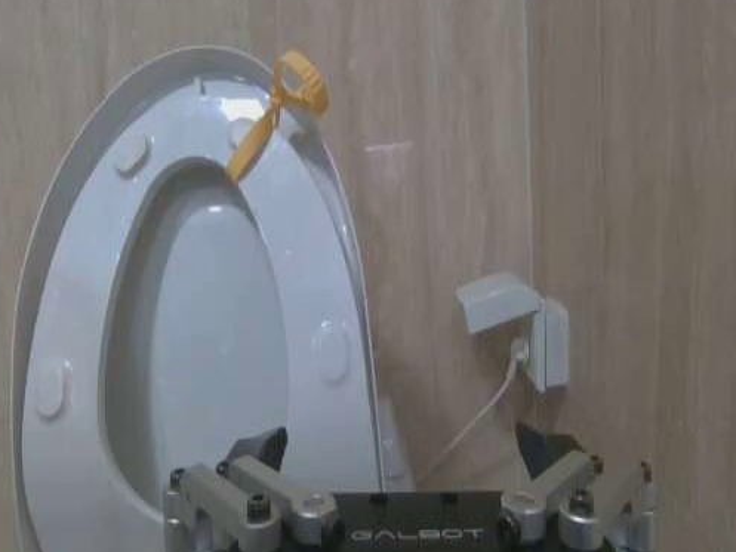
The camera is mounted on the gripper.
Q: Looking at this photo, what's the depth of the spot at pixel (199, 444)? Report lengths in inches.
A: 21.7 in
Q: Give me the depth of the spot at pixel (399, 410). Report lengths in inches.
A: 32.6 in
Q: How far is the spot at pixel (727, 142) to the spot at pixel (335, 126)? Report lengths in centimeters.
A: 56.6 cm
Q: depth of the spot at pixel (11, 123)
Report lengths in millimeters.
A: 807 mm
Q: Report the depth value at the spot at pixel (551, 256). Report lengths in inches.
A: 28.1 in
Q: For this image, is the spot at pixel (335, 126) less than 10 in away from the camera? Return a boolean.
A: false
